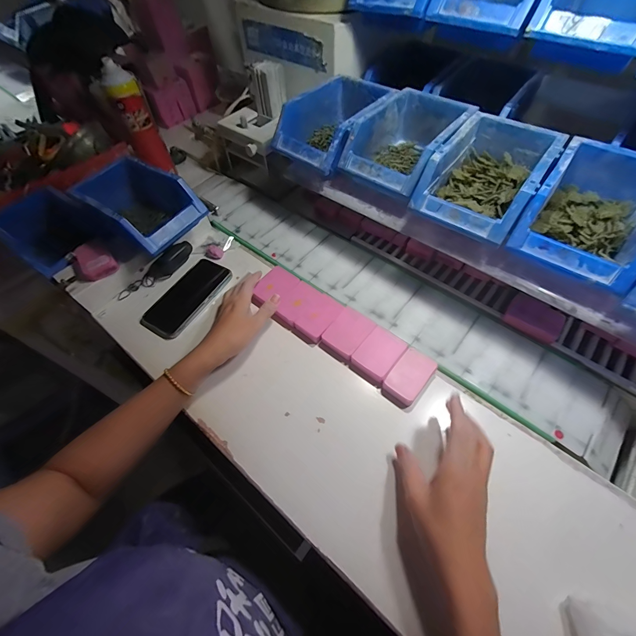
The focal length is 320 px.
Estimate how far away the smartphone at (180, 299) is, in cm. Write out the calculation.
Edges: (220, 264), (152, 332)
Physical span across the line of sight ≈ 15.6 cm
Apparent span = √((220 − 152)² + (332 − 264)²) = 96 px
Distance = focal length × physical span / apparent span = 320 × 15.6 / 96 = 52.0 cm
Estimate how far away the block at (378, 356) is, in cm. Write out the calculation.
Edges: (392, 333), (361, 376)
Physical span across the line of sight ≈ 7.3 cm
Apparent span = √((392 − 361)² + (376 − 333)²) = 53 px
Distance = focal length × physical span / apparent span = 320 × 7.3 / 53 = 44.1 cm
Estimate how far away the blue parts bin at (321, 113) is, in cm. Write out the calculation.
Edges: (352, 78), (291, 160)
Physical span across the line of sight ≈ 16.4 cm
Apparent span = √((352 − 291)² + (160 − 78)²) = 102 px
Distance = focal length × physical span / apparent span = 320 × 16.4 / 102 = 51.5 cm
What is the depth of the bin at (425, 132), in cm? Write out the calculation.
Edges: (435, 95), (365, 185)
Physical span across the line of sight ≈ 17.1 cm
Apparent span = √((435 − 365)² + (185 − 95)²) = 114 px
Distance = focal length × physical span / apparent span = 320 × 17.1 / 114 = 48.0 cm
